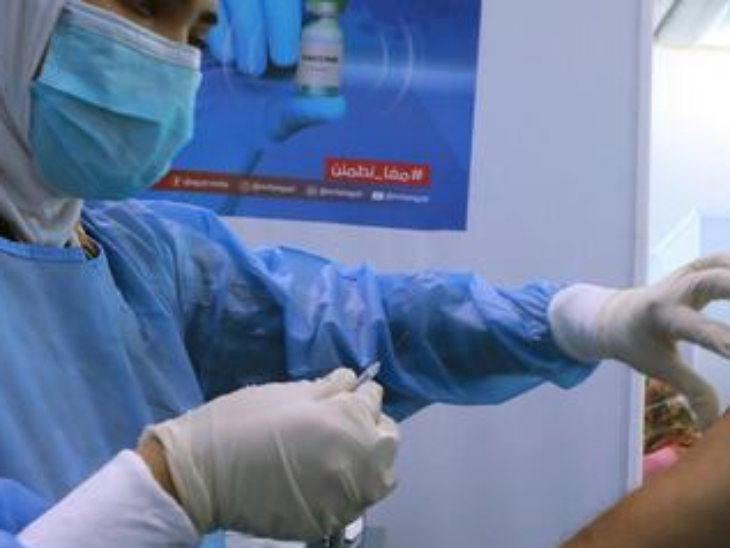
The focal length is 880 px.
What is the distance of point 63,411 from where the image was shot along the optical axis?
79cm

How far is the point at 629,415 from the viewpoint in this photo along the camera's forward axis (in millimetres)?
1539

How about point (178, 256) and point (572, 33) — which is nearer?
point (178, 256)

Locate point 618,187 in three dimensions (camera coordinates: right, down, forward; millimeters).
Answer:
(471, -154, 1624)

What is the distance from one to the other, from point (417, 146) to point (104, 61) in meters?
0.86

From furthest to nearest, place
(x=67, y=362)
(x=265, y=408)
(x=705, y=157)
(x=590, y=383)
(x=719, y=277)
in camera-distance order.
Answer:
1. (x=705, y=157)
2. (x=590, y=383)
3. (x=719, y=277)
4. (x=67, y=362)
5. (x=265, y=408)

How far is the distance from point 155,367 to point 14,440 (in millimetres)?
256

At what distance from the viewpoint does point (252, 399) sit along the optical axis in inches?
26.4

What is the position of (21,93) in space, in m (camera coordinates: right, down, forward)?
(-0.31, -0.16, 0.87)

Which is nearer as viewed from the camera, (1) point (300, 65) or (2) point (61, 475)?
(2) point (61, 475)

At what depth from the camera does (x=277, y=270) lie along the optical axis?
1.20 metres

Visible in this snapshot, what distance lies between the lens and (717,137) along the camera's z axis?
6.19 metres

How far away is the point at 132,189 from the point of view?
95cm

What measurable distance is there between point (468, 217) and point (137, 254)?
2.46 feet

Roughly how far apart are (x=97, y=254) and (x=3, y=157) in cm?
14

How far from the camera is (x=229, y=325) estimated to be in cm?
115

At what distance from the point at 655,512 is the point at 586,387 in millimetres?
939

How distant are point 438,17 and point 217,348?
2.82ft

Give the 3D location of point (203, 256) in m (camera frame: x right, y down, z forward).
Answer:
(-0.20, -0.02, 1.15)

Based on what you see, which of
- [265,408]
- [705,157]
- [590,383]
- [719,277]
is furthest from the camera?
[705,157]

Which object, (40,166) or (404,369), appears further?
(404,369)

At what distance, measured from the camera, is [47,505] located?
63 centimetres

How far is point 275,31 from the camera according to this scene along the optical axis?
1.73 meters
